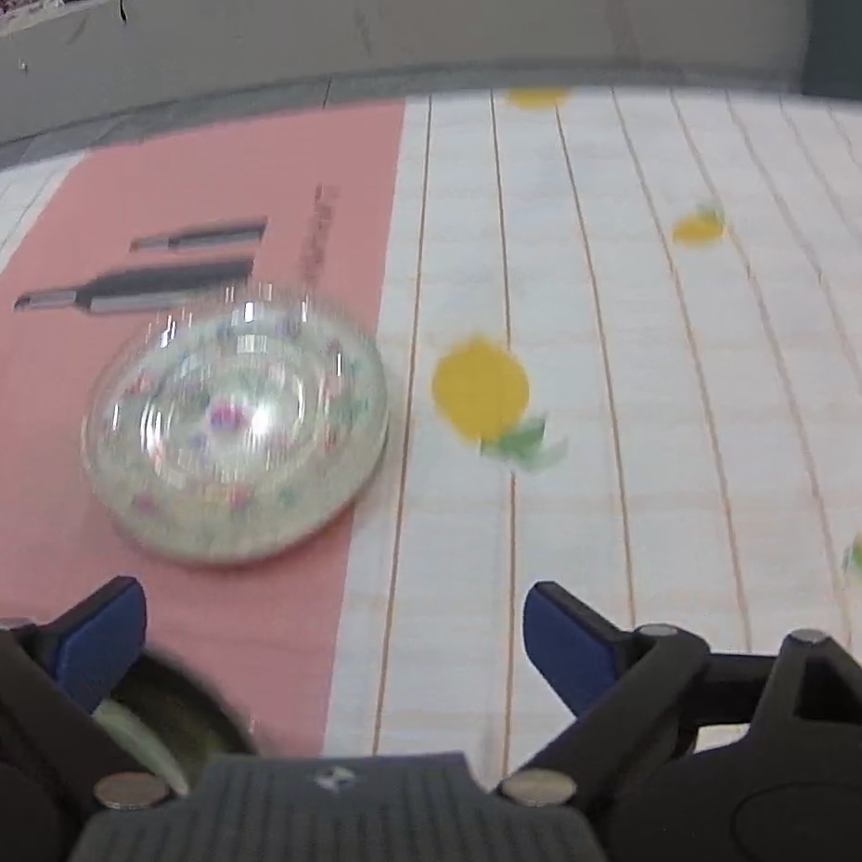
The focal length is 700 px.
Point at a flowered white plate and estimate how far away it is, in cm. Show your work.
Location: (242, 421)
Edges: (131, 536), (345, 317)
Size in pixels = √((345 − 131)² + (536 − 317)²) = 306 px
Actual size ≈ 15.2 cm
Distance = focal length × actual size ÷ size in pixels = 700 × 15.2 ÷ 306 = 34.8 cm
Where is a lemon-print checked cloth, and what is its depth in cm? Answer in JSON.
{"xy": [793, 350], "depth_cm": 31.4}
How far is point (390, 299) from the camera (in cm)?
38.6
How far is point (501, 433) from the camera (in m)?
0.320
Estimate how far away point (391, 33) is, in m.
1.332
